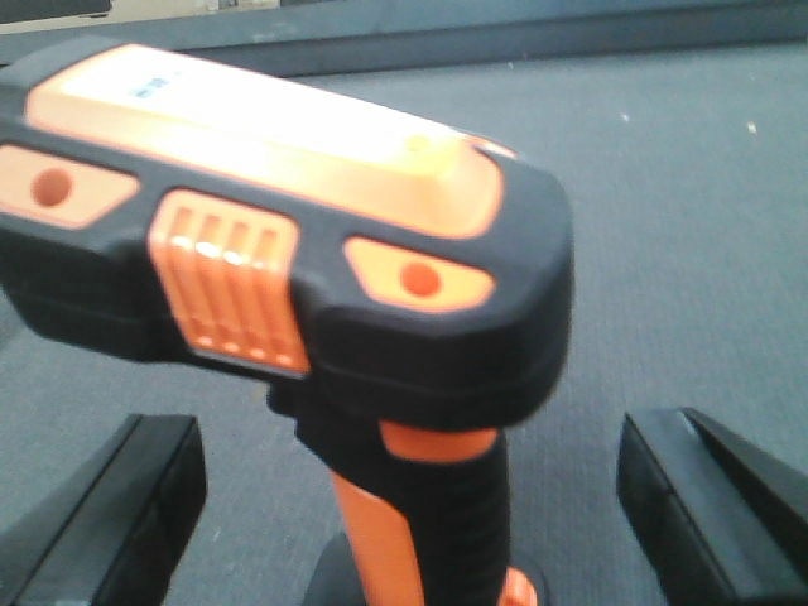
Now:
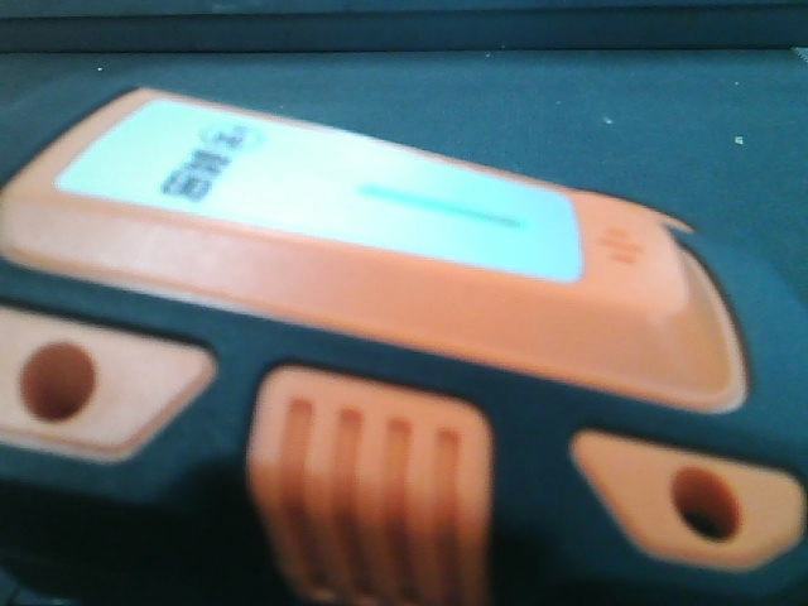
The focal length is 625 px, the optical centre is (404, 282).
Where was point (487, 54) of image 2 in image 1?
[510, 65]
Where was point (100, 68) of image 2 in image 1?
hidden
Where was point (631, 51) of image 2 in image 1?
[649, 53]
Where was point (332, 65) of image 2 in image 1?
[364, 81]
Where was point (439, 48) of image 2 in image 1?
[464, 62]
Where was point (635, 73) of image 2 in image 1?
[652, 74]
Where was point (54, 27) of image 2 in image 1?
hidden
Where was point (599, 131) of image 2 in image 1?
[615, 127]
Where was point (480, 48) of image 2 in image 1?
[503, 59]
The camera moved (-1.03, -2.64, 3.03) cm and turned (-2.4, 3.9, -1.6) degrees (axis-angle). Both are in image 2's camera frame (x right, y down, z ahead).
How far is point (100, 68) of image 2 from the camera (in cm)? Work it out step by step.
Same point in image 1: hidden, so can't triangulate
Estimated depth ≈ 63.3 cm
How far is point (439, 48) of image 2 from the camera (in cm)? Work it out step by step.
Same point in image 1: (464, 62)
Lens distortion: small
With the camera's turn undone = (464, 62) rotated by (2.4, -3.9, 1.6) degrees = (428, 34)
Shift in y = 34 - 48 = -14 px
Pixels from centre = 34 - 282 = -248 px
Depth = (focal length * move down - pixels from centre * move ahead) / shift = (625 * (-2.64) - (-248) * 3.03) / (-14) = (-1650 - (-751.44)) / (-14) = -898.56 / (-14) = 64.2 cm
